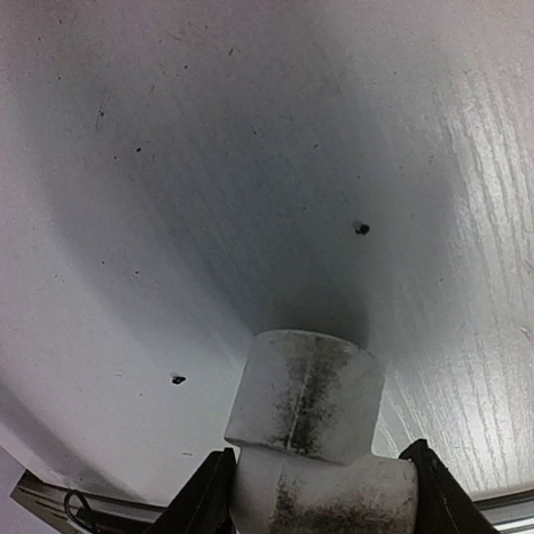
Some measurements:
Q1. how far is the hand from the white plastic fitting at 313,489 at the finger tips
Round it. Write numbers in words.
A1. two centimetres

